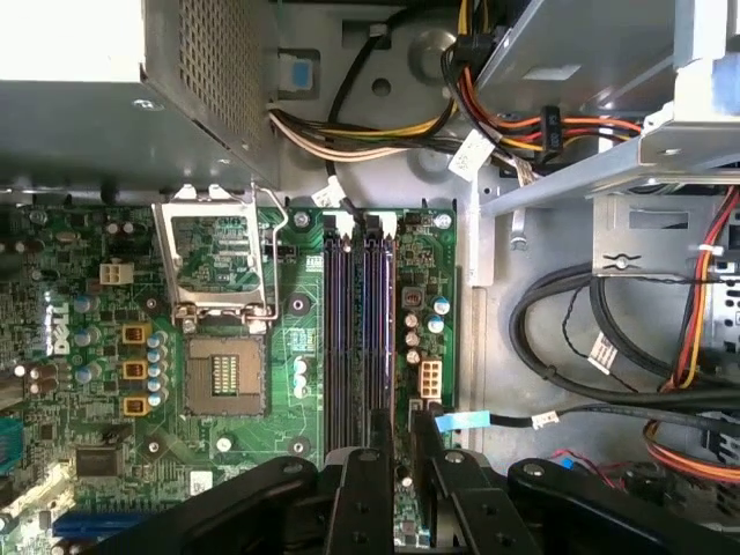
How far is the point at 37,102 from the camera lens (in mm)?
102

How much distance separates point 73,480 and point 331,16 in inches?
10.87

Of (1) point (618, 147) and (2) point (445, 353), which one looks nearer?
(1) point (618, 147)

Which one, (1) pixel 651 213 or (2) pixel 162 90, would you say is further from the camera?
(1) pixel 651 213

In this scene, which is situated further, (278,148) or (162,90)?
(278,148)

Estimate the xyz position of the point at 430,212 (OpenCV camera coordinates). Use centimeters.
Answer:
(3.0, -3.6, 23.4)

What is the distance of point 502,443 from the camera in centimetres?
25.7

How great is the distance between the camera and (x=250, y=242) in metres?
0.212

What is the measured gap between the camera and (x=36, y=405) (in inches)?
9.15

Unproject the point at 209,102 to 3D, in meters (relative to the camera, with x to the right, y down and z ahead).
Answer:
(-0.046, -0.051, 0.128)

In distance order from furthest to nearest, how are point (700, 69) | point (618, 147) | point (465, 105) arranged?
point (465, 105)
point (618, 147)
point (700, 69)

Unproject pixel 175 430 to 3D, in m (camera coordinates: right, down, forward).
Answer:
(-0.102, 0.077, 0.235)

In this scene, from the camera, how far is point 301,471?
103mm

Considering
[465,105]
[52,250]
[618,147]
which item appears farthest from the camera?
[52,250]

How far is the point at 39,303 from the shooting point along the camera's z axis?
0.752ft

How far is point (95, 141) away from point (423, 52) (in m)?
0.170

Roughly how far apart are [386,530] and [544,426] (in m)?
0.203

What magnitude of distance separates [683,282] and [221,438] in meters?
0.227

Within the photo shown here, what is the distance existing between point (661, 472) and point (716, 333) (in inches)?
3.28

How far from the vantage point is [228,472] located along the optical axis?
0.237 m

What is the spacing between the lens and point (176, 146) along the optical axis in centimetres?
14.2

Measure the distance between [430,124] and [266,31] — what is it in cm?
8.8

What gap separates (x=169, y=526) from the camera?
80mm
